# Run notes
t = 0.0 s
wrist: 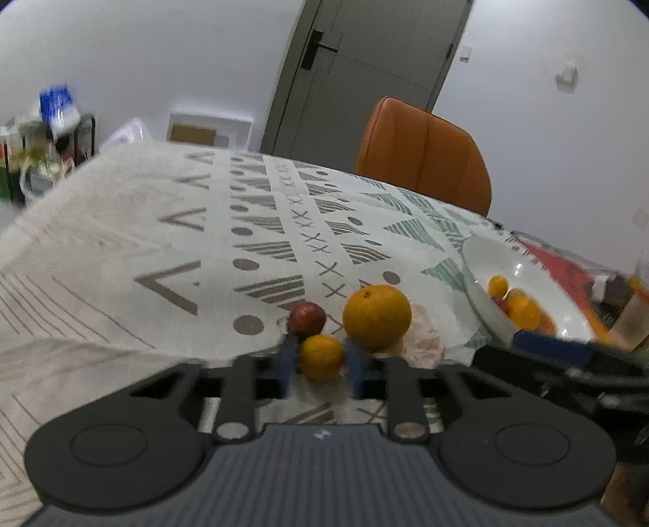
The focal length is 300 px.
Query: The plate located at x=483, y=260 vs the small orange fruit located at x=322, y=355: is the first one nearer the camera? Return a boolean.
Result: false
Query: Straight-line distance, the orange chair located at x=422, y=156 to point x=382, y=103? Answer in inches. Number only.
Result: 7.5
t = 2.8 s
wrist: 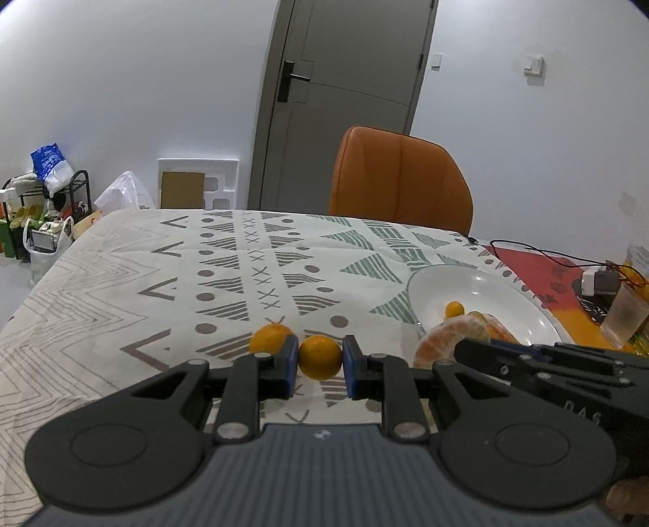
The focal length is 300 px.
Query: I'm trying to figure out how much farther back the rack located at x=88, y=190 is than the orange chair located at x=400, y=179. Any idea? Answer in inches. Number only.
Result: 19.9
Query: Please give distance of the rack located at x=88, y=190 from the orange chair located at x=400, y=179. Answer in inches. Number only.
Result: 65.0
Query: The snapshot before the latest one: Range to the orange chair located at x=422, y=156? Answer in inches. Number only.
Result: 29.4
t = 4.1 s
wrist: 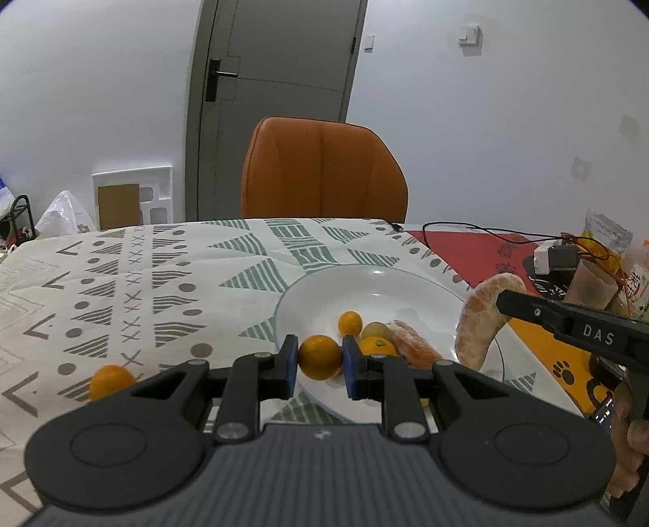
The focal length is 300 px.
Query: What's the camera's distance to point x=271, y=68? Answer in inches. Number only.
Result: 51.0
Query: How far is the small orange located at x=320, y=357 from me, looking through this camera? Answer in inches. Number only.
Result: 5.2
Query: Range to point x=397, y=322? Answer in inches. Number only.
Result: 10.7
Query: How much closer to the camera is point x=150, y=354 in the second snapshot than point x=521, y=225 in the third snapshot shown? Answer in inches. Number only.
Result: 22.2
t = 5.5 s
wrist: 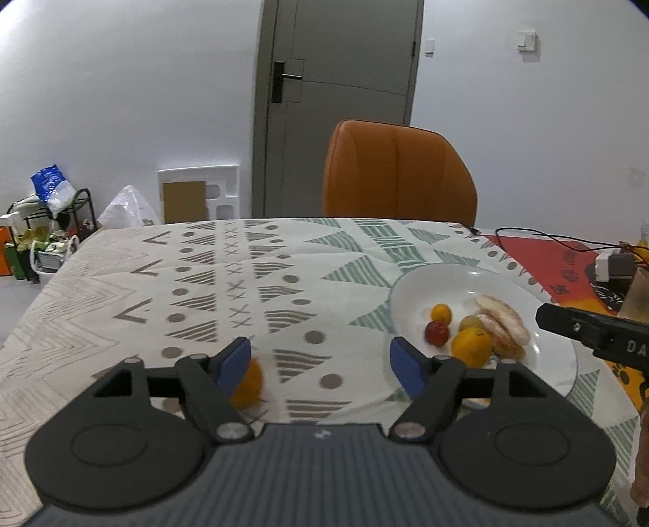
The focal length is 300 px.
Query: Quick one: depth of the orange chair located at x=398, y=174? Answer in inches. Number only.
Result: 30.2
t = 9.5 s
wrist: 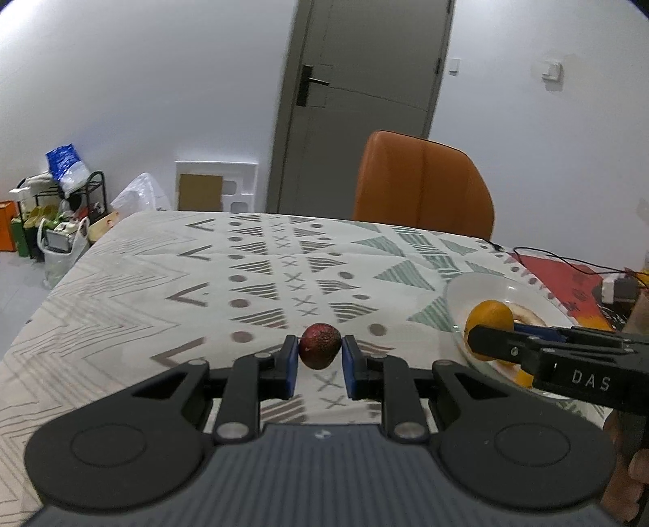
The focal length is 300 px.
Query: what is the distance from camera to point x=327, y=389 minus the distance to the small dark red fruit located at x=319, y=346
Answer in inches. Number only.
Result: 3.1
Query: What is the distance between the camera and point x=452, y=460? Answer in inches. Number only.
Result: 1.9
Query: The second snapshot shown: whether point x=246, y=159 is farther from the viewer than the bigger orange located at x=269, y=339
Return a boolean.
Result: true
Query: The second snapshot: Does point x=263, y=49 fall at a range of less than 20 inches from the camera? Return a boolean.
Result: false
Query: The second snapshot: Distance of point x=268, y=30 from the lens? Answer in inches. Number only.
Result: 45.6
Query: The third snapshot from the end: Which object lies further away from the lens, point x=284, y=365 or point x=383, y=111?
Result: point x=383, y=111
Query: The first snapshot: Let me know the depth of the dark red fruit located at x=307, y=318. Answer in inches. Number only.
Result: 6.6
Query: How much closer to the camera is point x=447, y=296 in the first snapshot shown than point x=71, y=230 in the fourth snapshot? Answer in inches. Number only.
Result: 39.2
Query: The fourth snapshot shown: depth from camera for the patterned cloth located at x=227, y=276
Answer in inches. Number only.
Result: 13.0
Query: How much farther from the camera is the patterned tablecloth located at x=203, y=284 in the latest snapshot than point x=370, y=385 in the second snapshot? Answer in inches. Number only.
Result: 7.7
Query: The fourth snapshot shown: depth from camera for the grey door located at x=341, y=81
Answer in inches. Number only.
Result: 54.3
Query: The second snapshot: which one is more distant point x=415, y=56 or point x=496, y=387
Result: point x=415, y=56
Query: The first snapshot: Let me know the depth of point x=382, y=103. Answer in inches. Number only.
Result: 25.3
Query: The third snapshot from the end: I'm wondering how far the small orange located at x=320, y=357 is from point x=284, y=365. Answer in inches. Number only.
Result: 1.2
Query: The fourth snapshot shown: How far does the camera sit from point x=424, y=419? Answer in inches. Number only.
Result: 2.5
